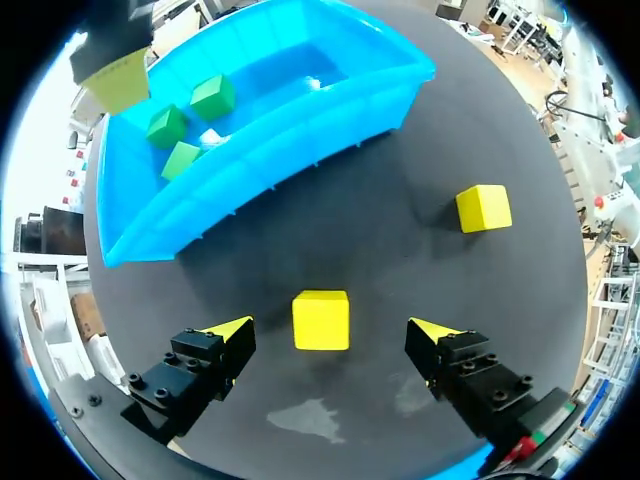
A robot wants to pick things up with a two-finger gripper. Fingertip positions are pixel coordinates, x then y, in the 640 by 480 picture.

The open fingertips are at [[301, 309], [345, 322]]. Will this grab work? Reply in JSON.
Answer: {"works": false, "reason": "too_narrow"}

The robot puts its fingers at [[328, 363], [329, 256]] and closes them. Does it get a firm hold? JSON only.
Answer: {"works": true}

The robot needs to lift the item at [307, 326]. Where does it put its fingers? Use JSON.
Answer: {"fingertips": [[284, 312], [363, 313]]}

